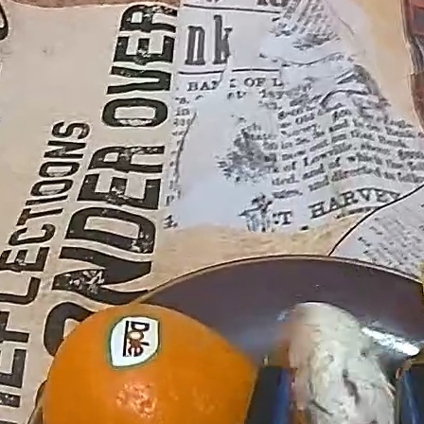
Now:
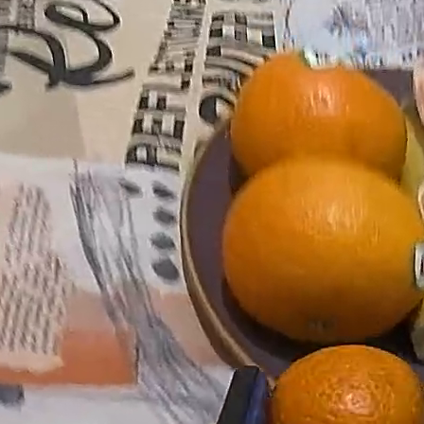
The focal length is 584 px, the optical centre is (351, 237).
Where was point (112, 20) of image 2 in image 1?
out of view
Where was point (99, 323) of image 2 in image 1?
out of view
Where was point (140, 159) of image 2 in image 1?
out of view
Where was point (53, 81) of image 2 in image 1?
out of view
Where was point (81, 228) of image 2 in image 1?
out of view
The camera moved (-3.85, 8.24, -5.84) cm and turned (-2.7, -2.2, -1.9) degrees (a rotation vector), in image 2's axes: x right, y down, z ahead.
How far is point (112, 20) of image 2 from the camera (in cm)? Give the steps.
Match in image 1: out of view, so can't triangulate
Depth by eye ~ 34.0 cm
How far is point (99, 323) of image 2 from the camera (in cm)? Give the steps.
Match in image 1: out of view, so can't triangulate
Depth by eye ~ 18.0 cm
